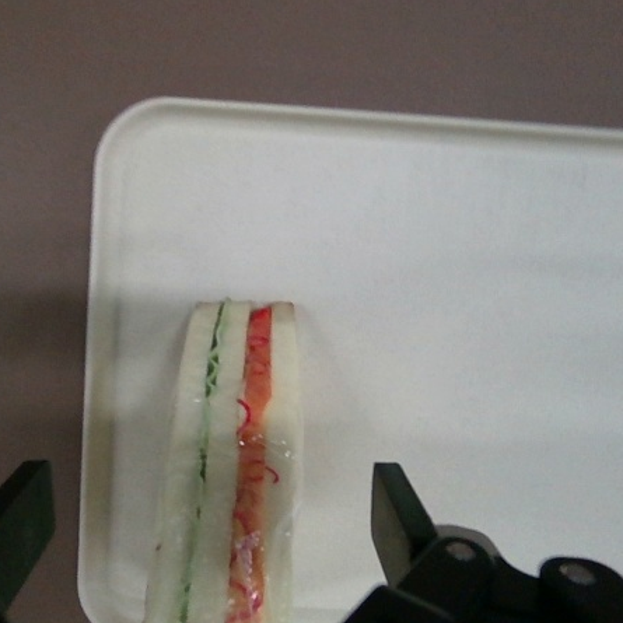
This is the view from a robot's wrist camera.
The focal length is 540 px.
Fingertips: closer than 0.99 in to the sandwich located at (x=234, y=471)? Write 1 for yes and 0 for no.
1
